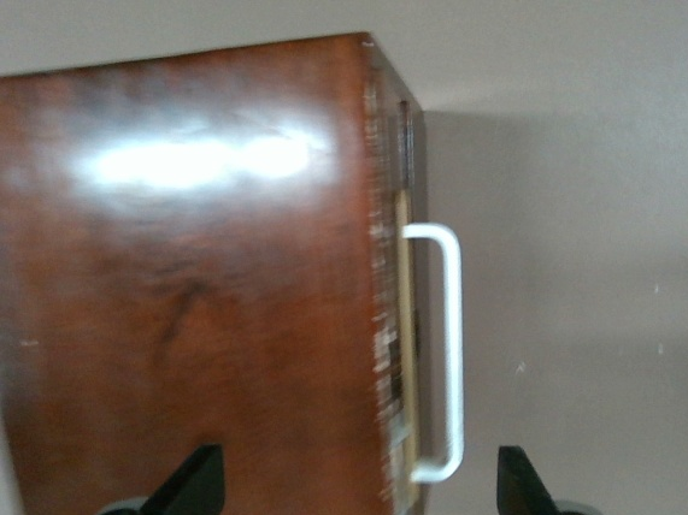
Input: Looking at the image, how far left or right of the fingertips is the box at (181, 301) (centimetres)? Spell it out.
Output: Left: ten centimetres.
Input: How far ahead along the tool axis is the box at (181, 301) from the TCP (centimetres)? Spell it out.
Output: Nine centimetres.
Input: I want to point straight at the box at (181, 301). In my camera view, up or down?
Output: Up.
